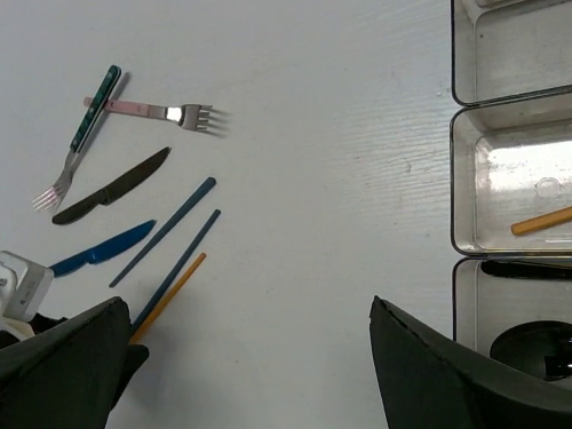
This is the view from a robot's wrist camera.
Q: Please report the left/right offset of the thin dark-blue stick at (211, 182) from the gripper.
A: Left: 4.7 cm.
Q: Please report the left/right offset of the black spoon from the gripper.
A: Right: 16.3 cm.
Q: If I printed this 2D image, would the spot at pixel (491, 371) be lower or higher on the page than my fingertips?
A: Lower.
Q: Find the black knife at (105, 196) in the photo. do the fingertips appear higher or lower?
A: Lower.
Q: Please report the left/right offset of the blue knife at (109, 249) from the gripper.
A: Left: 17.2 cm.
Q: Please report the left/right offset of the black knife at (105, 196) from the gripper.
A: Left: 17.6 cm.
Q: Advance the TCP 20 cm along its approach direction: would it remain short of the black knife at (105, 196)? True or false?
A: True.
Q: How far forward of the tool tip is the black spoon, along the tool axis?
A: 3.5 cm.
